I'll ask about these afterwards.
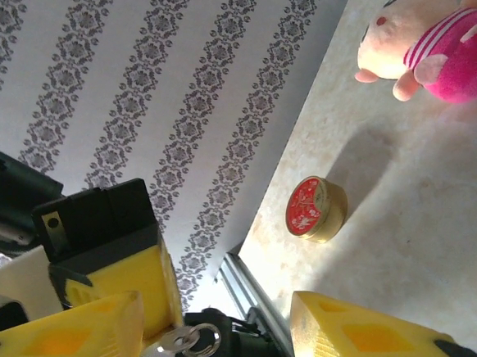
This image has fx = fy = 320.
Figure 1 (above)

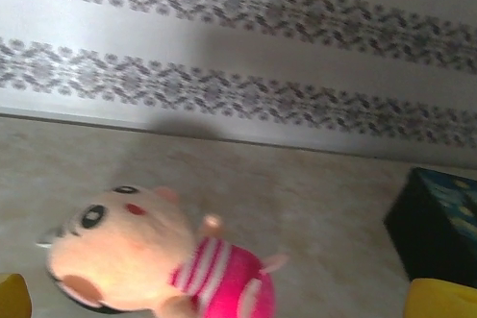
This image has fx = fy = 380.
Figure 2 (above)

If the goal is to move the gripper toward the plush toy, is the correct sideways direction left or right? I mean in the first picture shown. right
